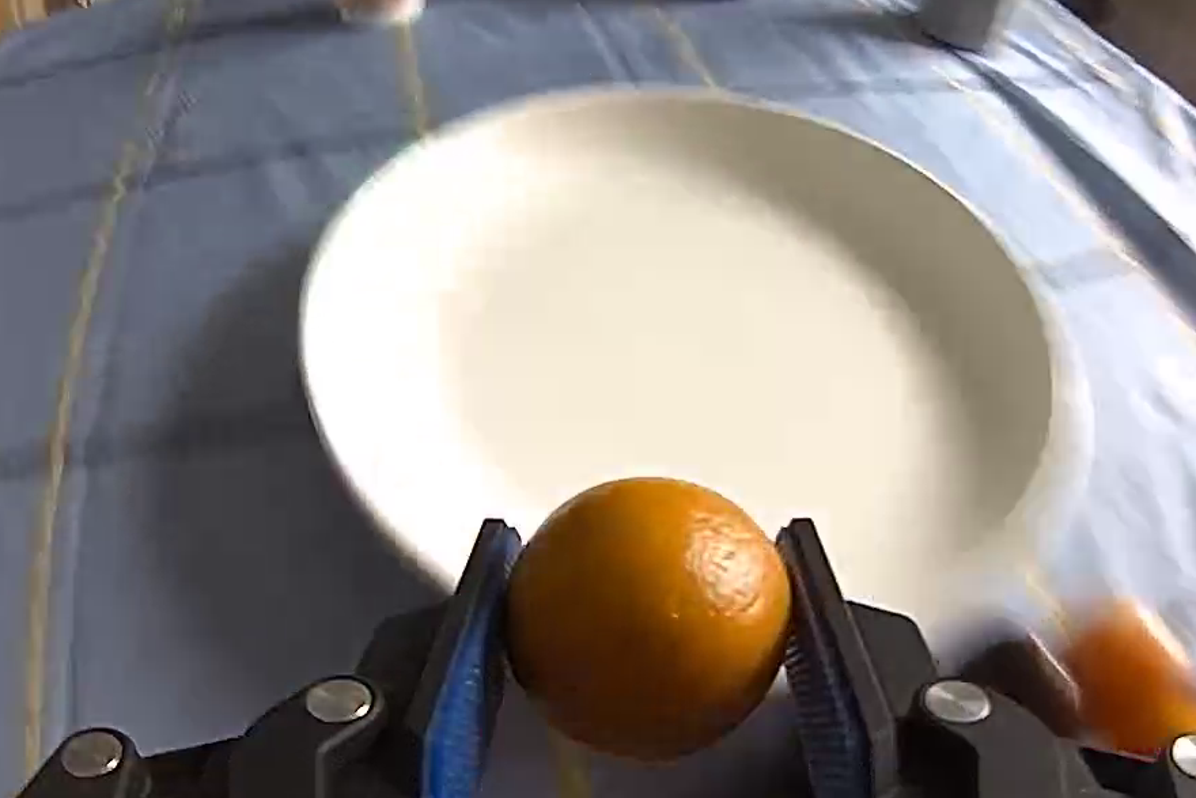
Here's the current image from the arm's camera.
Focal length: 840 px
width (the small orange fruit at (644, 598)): 3.4 cm
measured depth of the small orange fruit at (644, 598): 8.9 cm
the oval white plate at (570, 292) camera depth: 30.6 cm
